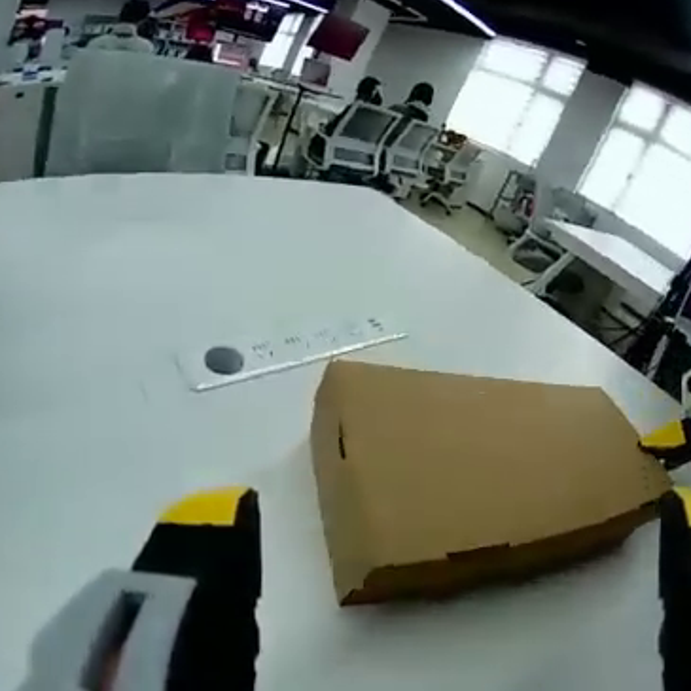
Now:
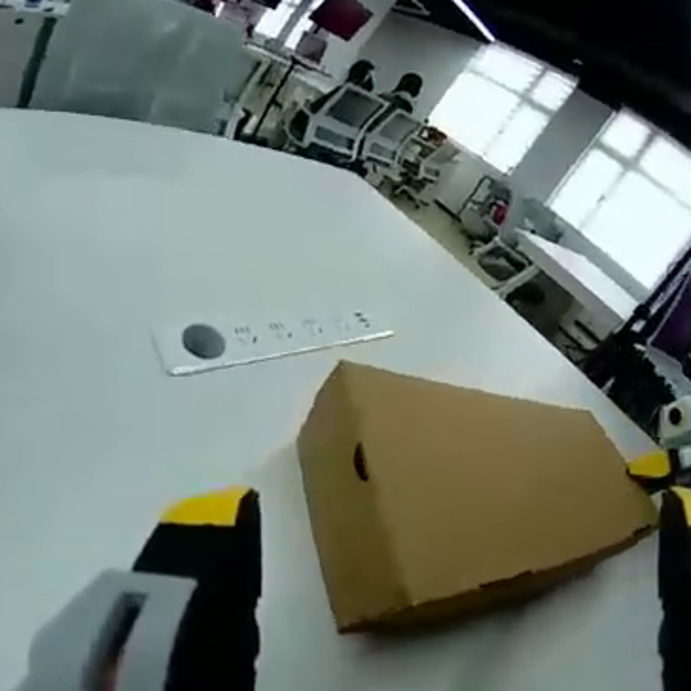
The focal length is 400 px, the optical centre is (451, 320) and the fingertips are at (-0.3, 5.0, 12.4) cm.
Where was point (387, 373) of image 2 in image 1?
[382, 368]
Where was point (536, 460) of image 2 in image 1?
[540, 438]
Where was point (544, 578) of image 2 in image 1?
[535, 551]
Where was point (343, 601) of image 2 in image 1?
[347, 576]
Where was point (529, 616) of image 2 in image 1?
[535, 589]
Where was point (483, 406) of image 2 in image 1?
[487, 390]
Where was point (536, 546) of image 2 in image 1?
[524, 519]
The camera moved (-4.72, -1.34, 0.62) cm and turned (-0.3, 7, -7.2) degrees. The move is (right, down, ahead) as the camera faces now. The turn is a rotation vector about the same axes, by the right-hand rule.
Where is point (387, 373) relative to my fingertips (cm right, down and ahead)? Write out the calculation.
Match in image 1: (382, 368)
Lens distortion: small
Without the rotation = (382, 368) rotated by (0.3, -7, 7.2) degrees = (325, 355)
Shift in x = 325 - 387 = -62 px
Pixels from centre = 325 - 451 = -126 px
Depth = (focal length · move right - pixels from centre · move ahead) / shift = (400 · (-4.72) - (-126) · 0.62) / (-62) = (-1888 - (-78.12)) / (-62) = -1809.88 / (-62) = 29.2 cm
Right of the camera = (x - centre x) · depth / focal length = (387 - 451) · 29.2 / 400 = -4.7 cm
Down from the camera = (y - centre y) · depth / focal length = (373 - 320) · 29.2 / 400 = 3.9 cm
Offset = (right, down, depth) - fingertips = (-4.7, 3.9, 29.2) - (-0.3, 5.0, 12.4) = (-4.4, -1.1, 16.8) cm
Between the fingers? no
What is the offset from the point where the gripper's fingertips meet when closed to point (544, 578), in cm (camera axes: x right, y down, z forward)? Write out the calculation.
Match in image 1: (535, 551)
Lens distortion: too large to triangulate
Depth by eye ≈ 22.9 cm
Right of the camera ≈ 6.4 cm
Down from the camera ≈ 17.8 cm
Offset = (right, down, depth) - fingertips = (6.4, 17.8, 22.9) - (-0.3, 5.0, 12.4) = (6.7, 12.8, 10.5) cm
Between the fingers? no
